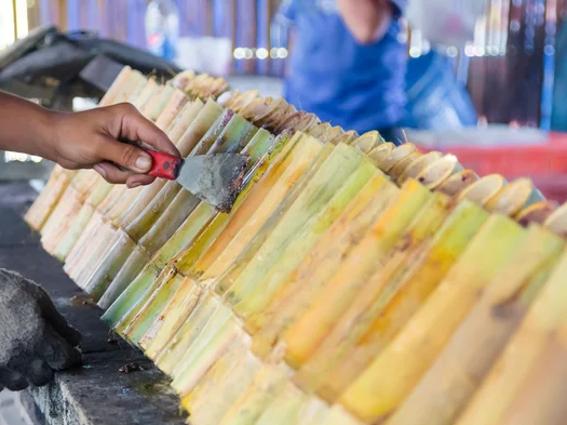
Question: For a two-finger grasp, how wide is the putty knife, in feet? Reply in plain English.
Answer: Width-wise, the putty knife comes in at 0.2 ft.

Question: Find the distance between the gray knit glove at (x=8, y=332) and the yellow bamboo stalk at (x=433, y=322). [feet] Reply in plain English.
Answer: As the crow flies, the gray knit glove at (x=8, y=332) to the yellow bamboo stalk at (x=433, y=322) is 2.0 ft.

